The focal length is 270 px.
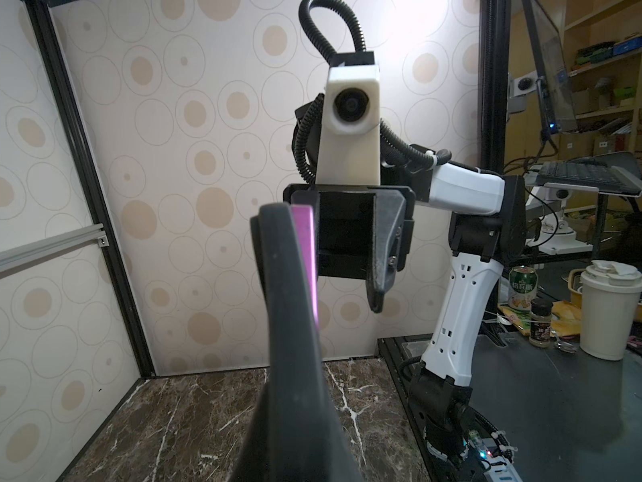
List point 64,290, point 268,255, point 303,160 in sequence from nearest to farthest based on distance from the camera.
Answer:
point 268,255, point 303,160, point 64,290

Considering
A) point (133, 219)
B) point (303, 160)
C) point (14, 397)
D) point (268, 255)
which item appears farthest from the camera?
point (133, 219)

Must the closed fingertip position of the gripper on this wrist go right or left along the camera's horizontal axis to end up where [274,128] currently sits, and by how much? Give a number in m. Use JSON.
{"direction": "left", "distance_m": 0.109}

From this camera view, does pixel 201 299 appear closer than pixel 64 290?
No

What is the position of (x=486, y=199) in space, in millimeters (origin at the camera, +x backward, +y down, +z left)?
(-427, -58, -240)

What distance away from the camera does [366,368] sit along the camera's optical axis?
28.01 inches

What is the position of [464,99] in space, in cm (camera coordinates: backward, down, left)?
(-67.6, -31.1, -33.3)

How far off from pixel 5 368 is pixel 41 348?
0.066m

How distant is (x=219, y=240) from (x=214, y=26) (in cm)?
48.6

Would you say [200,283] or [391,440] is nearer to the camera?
[391,440]

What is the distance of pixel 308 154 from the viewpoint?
0.834 feet

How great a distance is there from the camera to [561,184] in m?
0.609

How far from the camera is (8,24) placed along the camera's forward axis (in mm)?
510

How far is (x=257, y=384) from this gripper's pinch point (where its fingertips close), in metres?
0.683

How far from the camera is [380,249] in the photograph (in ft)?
0.521

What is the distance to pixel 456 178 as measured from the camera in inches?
15.18

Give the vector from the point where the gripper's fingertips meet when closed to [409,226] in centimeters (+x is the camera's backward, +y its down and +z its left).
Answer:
(-12.4, -6.1, -7.8)

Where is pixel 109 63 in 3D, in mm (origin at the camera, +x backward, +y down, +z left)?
(-612, -411, 525)

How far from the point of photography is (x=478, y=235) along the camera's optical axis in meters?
0.462

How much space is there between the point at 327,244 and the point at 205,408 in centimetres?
62.3

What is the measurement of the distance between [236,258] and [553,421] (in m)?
0.743

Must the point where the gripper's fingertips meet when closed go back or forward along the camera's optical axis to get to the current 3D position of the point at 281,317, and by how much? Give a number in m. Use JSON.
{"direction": "back", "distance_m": 0.034}

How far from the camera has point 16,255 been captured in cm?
45.7

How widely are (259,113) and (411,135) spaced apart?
377mm

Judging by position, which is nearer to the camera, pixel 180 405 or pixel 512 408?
pixel 512 408

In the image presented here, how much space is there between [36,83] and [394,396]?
3.488ft

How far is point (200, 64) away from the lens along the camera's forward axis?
2.047ft
